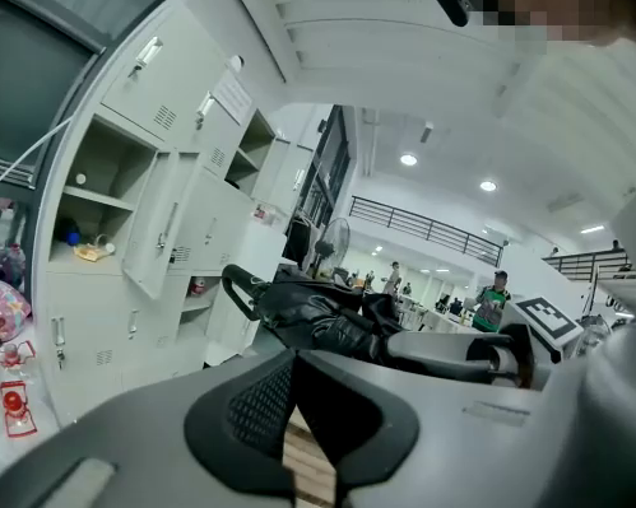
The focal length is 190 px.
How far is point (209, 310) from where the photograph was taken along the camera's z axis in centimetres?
105.0

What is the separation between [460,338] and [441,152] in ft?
20.213

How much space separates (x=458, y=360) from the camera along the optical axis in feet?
0.350

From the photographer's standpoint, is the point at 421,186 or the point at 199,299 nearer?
the point at 199,299

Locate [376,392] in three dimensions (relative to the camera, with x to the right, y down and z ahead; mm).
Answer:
(24, 53, 64)

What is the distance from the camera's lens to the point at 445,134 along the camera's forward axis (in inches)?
152.98

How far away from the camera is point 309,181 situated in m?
3.467

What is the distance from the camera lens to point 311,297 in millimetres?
178

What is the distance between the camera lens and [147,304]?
570 mm

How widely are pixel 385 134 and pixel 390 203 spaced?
226.0cm

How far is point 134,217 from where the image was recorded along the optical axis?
0.445 metres

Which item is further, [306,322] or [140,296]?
[140,296]

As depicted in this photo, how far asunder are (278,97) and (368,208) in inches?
206.11

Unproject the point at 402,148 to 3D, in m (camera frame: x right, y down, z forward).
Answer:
(2.455, -3.010, 5.005)

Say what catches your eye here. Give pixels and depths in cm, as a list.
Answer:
- umbrella (321, 313): 16.9 cm

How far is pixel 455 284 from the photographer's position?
5897 mm

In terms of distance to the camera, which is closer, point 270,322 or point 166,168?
point 270,322

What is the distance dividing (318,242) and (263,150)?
1224mm
